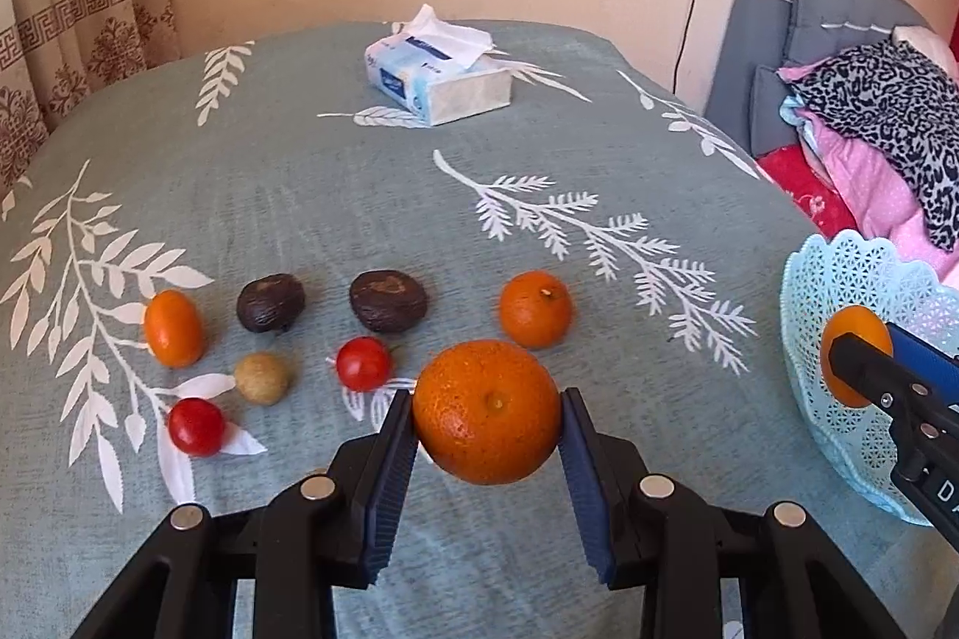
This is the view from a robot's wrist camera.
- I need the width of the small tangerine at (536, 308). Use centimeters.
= 3.9
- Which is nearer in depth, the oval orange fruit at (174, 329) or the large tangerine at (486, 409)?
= large tangerine
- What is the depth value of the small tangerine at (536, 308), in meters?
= 0.222
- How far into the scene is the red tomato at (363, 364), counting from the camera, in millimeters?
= 202
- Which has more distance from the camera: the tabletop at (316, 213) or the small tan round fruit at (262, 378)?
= tabletop
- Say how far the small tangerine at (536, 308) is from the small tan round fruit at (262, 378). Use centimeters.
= 13.7
